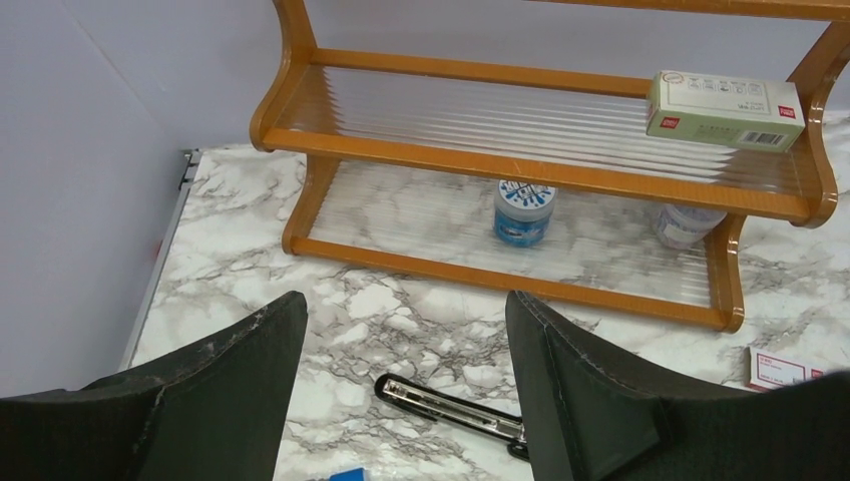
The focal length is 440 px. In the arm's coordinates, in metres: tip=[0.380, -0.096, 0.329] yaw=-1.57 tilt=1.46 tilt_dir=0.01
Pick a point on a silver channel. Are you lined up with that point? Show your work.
Silver channel: at (464, 415)
Where the gripper would land, going straight down: (434, 447)
Gap right in the image ~ 0.028 m
Gap up in the image ~ 0.023 m
Image right, in the arm's axes = (cos(yaw), sin(yaw)) = (cos(-1.57), sin(-1.57)) = (0.001, -1.000)
Image up, in the arm's axes = (-sin(yaw), cos(yaw)) = (1.000, 0.001)
Move = gap right * image right + gap up * image up = 0.028 * (0.001, -1.000) + 0.023 * (1.000, 0.001) = (0.023, -0.028) m
Goal = tip + move = (0.380, -0.096) + (0.023, -0.028) = (0.403, -0.124) m
Distance to move = sqrt(0.023**2 + (-0.028)**2) = 0.036 m
Lined up (within 0.02 m)? 0.036 >= 0.02, so no
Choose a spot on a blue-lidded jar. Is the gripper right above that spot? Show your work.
Blue-lidded jar: at (523, 199)
Where the gripper would land, going straight down: (434, 447)
Gap right in the image ~ 0.096 m
Gap up in the image ~ 0.219 m
Image right, in the arm's axes = (cos(yaw), sin(yaw)) = (cos(-1.57), sin(-1.57)) = (0.001, -1.000)
Image up, in the arm's axes = (-sin(yaw), cos(yaw)) = (1.000, 0.001)
Move = gap right * image right + gap up * image up = 0.096 * (0.001, -1.000) + 0.219 * (1.000, 0.001) = (0.219, -0.096) m
Goal = tip + move = (0.380, -0.096) + (0.219, -0.096) = (0.599, -0.192) m
Distance to move = sqrt(0.219**2 + (-0.096)**2) = 0.239 m
Lined up (within 0.02 m)? 0.239 >= 0.02, so no
